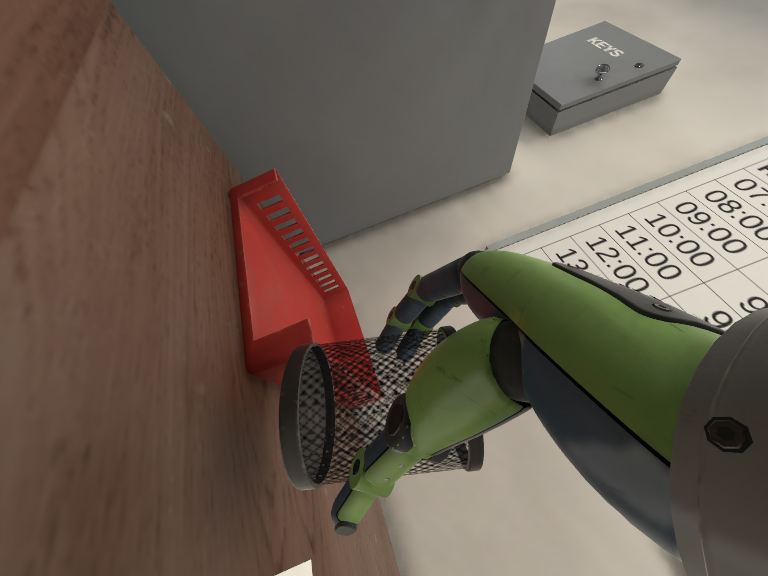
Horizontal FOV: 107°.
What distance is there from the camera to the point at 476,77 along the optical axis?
21.52 inches

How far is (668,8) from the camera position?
105.0cm

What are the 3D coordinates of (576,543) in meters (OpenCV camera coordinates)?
(0.296, 0.393, 0.440)

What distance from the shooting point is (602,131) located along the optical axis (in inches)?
32.43

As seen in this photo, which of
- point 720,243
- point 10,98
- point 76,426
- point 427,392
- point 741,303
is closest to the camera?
point 427,392

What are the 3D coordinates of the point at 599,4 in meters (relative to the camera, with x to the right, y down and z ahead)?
(0.861, -1.132, 1.141)

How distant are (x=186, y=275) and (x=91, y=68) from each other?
0.514 feet

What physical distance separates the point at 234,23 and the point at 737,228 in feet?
3.319

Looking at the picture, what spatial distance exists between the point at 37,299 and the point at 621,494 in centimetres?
19.8

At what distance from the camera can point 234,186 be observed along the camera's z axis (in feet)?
1.272

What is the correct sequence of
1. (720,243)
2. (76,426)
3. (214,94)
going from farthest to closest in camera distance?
(720,243), (214,94), (76,426)

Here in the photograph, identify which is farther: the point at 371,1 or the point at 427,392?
the point at 371,1

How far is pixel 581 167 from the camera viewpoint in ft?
2.545

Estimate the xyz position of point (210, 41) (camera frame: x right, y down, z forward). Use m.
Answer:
(-0.235, -0.334, 0.387)

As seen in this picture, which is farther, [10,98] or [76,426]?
[10,98]

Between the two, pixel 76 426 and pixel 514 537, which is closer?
pixel 76 426

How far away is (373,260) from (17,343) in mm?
657

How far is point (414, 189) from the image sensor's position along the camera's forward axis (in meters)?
0.730

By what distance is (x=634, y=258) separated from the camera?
0.620 m

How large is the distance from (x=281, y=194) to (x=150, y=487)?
1.136ft

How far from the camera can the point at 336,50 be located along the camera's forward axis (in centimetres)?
44.1

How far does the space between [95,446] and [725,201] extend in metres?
1.070

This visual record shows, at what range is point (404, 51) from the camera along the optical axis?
0.472m
